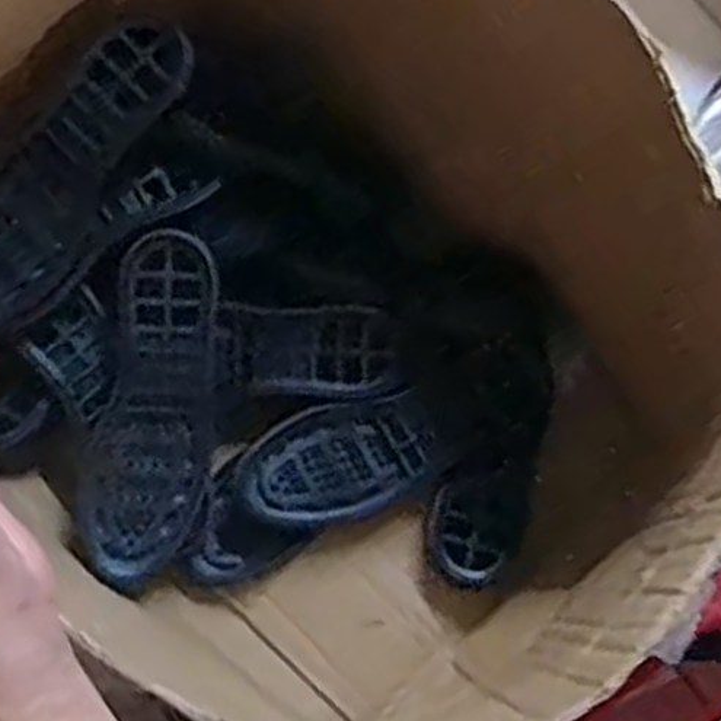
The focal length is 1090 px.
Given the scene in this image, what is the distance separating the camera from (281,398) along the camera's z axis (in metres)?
0.83

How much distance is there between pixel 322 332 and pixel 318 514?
0.460 ft

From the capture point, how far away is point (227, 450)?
814mm

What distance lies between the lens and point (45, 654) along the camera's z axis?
33.8 cm

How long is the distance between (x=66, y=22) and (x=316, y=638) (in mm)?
486

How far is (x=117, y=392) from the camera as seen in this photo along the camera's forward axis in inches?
31.17

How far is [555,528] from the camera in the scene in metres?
0.84

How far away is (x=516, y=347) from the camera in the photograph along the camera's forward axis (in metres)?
0.85

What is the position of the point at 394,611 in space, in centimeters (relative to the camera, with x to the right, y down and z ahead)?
(2.6, 19.5, 84.8)

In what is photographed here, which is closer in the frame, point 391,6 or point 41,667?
point 41,667

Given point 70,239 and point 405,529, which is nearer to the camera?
point 70,239

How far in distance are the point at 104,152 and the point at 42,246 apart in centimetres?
7.9

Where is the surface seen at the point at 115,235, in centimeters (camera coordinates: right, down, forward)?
(-17.5, -9.0, 76.9)

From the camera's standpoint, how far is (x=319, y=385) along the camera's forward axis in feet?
2.74

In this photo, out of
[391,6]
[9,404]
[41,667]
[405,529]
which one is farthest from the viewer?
[405,529]

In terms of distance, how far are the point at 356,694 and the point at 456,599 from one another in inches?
4.19

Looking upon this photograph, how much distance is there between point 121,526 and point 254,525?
10.3 centimetres

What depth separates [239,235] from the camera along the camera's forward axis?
2.627 ft

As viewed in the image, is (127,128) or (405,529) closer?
(127,128)

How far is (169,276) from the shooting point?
78.7 centimetres

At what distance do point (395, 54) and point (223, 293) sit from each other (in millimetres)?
211

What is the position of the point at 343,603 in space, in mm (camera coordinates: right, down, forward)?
(-14, 189, 844)

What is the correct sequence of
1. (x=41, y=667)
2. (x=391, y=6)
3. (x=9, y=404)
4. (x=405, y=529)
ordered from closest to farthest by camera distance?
(x=41, y=667) → (x=391, y=6) → (x=9, y=404) → (x=405, y=529)
